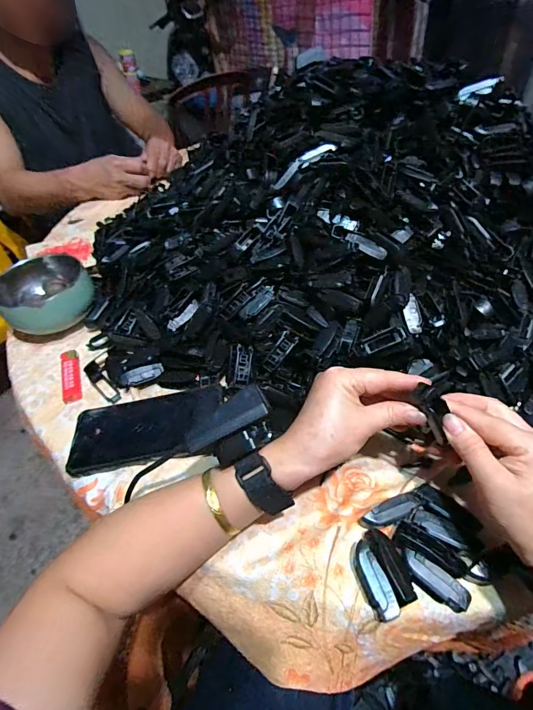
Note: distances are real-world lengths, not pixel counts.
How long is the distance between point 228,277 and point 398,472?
0.949ft

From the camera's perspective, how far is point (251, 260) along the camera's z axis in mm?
440

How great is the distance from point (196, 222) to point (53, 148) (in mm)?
766

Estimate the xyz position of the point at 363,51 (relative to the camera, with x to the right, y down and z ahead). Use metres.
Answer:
(0.561, -1.752, 2.139)

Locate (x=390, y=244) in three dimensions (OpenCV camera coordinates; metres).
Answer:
(0.137, -0.122, 0.405)

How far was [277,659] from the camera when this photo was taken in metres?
0.296

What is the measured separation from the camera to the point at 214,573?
0.310 meters

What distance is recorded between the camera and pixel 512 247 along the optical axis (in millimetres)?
417

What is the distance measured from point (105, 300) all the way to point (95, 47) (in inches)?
34.13

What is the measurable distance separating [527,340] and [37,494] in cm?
137.9

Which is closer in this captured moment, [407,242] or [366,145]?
[407,242]

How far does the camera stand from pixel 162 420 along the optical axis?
403 mm

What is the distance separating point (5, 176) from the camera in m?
0.917

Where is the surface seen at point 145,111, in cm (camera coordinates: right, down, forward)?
(-35.3, -70.9, 108.6)

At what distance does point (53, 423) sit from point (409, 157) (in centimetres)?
52.5

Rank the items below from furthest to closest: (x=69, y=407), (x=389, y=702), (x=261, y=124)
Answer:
(x=389, y=702)
(x=261, y=124)
(x=69, y=407)

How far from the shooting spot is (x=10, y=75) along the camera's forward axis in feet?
2.885

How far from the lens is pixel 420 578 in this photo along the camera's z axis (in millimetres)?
279

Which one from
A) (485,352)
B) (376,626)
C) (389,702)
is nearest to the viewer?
(376,626)

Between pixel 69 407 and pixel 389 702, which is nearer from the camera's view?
pixel 69 407

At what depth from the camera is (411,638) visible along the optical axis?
0.937 feet

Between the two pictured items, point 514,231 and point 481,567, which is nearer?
point 481,567

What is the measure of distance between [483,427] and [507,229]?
10.97 inches
